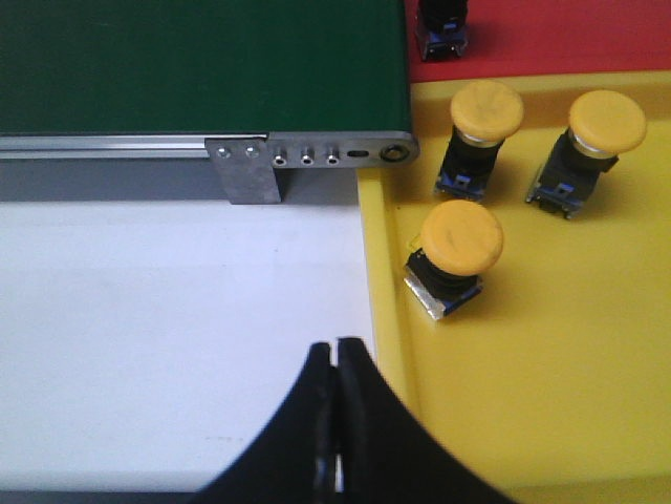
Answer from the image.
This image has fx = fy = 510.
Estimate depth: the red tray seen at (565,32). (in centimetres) 39
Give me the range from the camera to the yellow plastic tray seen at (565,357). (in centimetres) 29
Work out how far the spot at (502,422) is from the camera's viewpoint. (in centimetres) 27
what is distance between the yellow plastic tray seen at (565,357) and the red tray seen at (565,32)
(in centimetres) 24
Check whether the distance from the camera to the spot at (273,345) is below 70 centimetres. yes
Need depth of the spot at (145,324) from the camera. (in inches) 12
